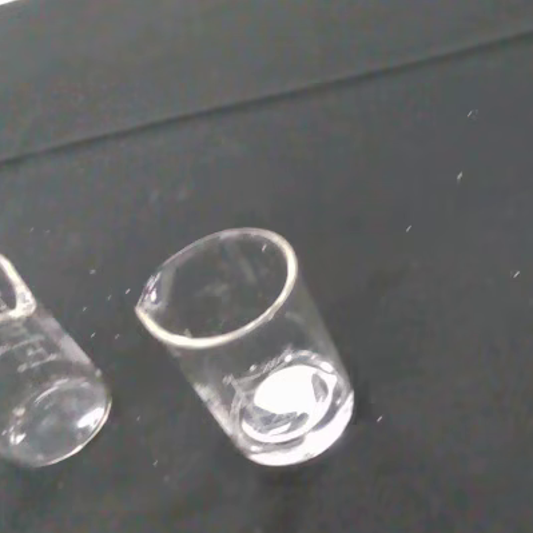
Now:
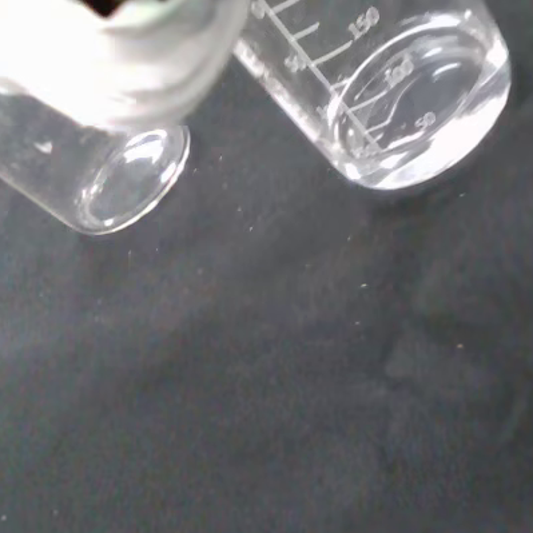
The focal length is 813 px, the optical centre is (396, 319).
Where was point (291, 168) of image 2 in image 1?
[198, 437]
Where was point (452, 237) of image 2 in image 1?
[316, 504]
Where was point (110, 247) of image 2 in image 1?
[41, 477]
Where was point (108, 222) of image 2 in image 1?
[39, 457]
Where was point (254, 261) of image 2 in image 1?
[171, 504]
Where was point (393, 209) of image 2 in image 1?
[276, 479]
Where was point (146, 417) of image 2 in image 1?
out of view
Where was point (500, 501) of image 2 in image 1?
out of view
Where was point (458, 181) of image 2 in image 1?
[320, 466]
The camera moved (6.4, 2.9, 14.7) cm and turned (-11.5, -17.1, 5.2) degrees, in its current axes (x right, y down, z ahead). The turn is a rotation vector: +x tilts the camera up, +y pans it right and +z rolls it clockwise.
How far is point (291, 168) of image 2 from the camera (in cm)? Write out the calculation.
Match in image 1: (198, 437)
Lens distortion: small
Corrected for the turn = (198, 437) rotated by (11.5, 17.1, -5.2) degrees = (449, 277)
Parallax in x = 449 - 291 = 158 px
Pixels from centre = 449 - 396 = 53 px
Depth = (focal length * move right - pixels from centre * move ahead) / parallax = (813 * 6.4 - 53 * 14.7) / 158 = (5203.2 - 779.1) / 158 = 4424.1 / 158 = 28.0 cm
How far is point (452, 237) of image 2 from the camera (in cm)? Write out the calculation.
Match in image 1: (316, 504)
Lens distortion: small
Corrected for the turn = (316, 504) rotated by (11.5, 17.1, -5.2) degrees = (570, 334)
Parallax in x = 570 - 452 = 118 px
Pixels from centre = 570 - 396 = 174 px
Depth = (focal length * move right - pixels from centre * move ahead) / parallax = (813 * 6.4 - 174 * 14.7) / 118 = (5203.2 - 2557.8) / 118 = 2645.4 / 118 = 22.4 cm
